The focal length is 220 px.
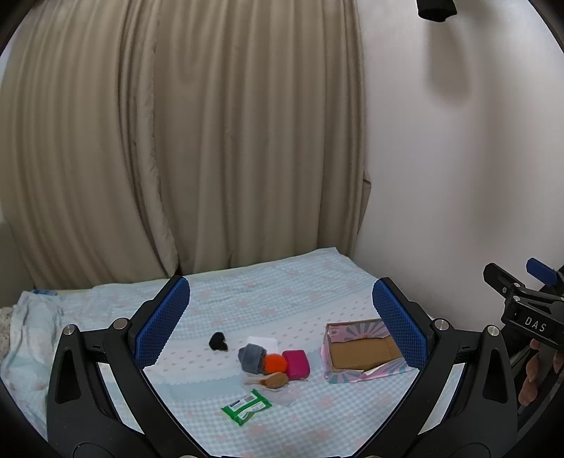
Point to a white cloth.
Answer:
[262,342]

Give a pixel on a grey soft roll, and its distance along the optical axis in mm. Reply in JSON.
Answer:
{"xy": [251, 357], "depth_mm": 520}

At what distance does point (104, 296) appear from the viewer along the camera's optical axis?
743mm

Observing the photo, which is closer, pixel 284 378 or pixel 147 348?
pixel 147 348

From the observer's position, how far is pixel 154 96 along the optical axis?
2.379 ft

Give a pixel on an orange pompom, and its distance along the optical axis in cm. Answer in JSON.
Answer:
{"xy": [276, 363], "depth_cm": 51.3}

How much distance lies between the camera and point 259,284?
3.106 feet

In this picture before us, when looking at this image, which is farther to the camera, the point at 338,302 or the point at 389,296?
the point at 338,302

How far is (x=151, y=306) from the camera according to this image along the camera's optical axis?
7.7cm

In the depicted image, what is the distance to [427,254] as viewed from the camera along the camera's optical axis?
0.779 m

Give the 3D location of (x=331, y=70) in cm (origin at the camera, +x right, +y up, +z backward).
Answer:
(23.8, 71.1, -85.1)

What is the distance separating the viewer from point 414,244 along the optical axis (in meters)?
0.848

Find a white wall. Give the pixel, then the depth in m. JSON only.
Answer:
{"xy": [458, 176], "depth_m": 0.589}

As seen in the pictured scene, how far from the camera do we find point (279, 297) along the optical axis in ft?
2.844

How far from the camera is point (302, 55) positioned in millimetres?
791

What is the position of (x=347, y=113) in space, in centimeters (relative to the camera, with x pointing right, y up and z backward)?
(32.5, 52.4, -96.5)

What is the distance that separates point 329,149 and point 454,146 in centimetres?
62.7

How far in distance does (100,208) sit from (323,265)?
114.9 centimetres

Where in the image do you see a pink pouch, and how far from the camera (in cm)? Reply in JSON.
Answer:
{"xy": [296, 364], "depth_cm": 51.7}

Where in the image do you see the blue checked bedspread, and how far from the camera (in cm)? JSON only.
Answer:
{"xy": [275, 292], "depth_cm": 89.8}

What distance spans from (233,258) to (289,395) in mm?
781

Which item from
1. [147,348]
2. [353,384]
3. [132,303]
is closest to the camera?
[147,348]

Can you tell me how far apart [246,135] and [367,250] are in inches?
34.66
